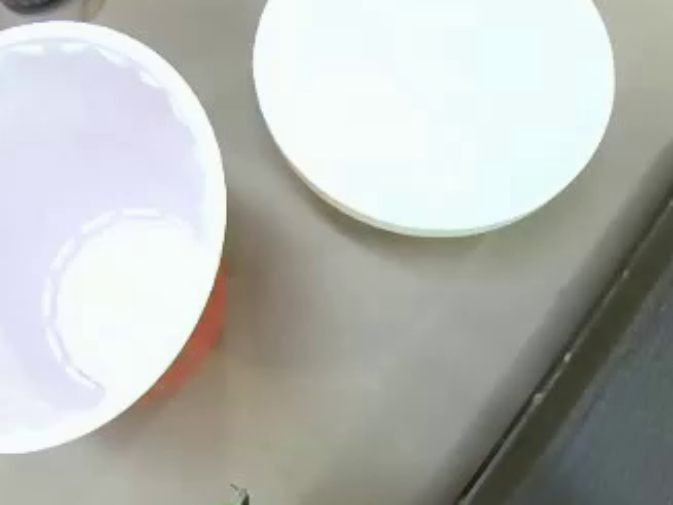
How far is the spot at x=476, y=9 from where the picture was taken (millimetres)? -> 230 mm.
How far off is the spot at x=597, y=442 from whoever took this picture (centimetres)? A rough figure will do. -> 24 cm.
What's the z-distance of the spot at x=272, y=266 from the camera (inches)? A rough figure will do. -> 10 in.
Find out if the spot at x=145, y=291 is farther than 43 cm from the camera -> No.
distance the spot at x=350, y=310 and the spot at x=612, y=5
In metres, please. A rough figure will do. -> 0.17 m.
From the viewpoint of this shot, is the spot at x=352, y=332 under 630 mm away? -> Yes.
